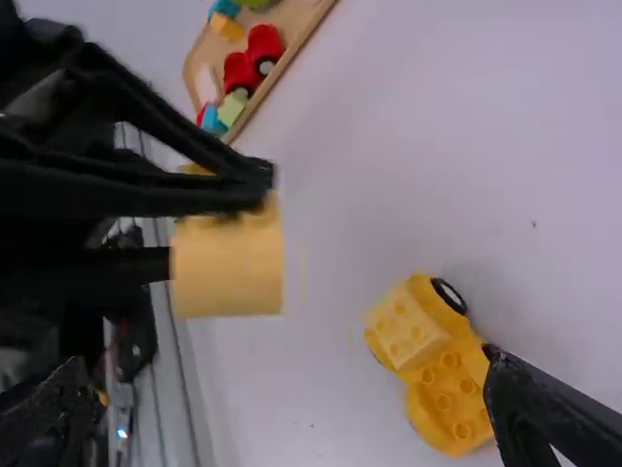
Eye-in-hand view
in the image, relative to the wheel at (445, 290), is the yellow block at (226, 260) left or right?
Left

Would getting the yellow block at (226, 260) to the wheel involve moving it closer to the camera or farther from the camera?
Farther

